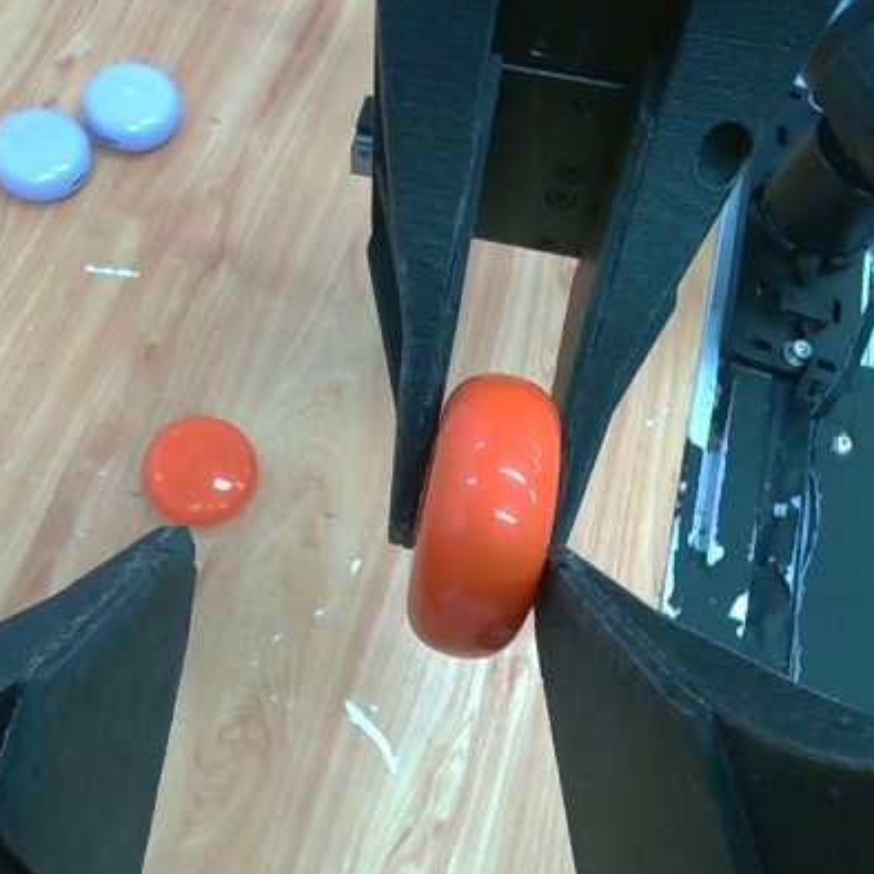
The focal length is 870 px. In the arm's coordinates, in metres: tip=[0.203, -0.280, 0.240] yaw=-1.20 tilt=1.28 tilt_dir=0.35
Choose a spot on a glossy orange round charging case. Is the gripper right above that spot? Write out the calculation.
Glossy orange round charging case: at (491, 482)
Spot straight below the gripper: (313, 708)
Offset right in the picture: about 0.019 m
Offset up in the picture: about 0.004 m
Picture right, in the arm's axes = (cos(yaw), sin(yaw)) = (cos(-1.20), sin(-1.20)) = (0.362, -0.932)
Picture up, in the arm's axes = (-sin(yaw), cos(yaw)) = (0.932, 0.362)
Move = offset right * picture right + offset up * picture up = 0.019 * (0.362, -0.932) + 0.004 * (0.932, 0.362) = (0.011, -0.016) m
Goal = tip + move = (0.203, -0.280) + (0.011, -0.016) = (0.214, -0.296) m
Length of the move = sqrt(0.011^2 + (-0.016)^2) = 0.019 m
Lined up (within 0.02 m)? 0.019 < 0.02, so yes
